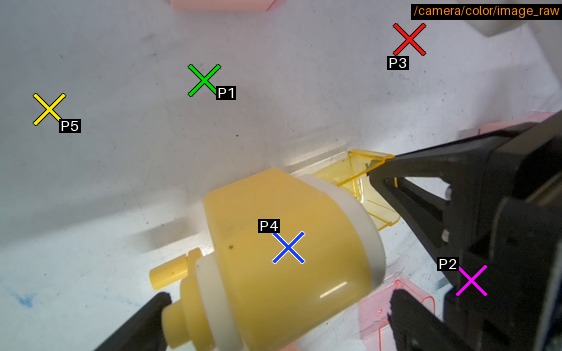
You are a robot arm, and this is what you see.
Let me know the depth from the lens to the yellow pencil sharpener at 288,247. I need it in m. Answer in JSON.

{"value_m": 0.083}

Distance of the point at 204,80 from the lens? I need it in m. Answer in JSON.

{"value_m": 0.125}

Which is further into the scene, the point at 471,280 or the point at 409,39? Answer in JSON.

{"value": "point at 409,39"}

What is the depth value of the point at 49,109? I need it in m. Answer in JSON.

{"value_m": 0.099}

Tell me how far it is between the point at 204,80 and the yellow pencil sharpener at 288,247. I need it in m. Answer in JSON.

{"value_m": 0.096}

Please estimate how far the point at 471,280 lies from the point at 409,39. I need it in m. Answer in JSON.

{"value_m": 0.169}

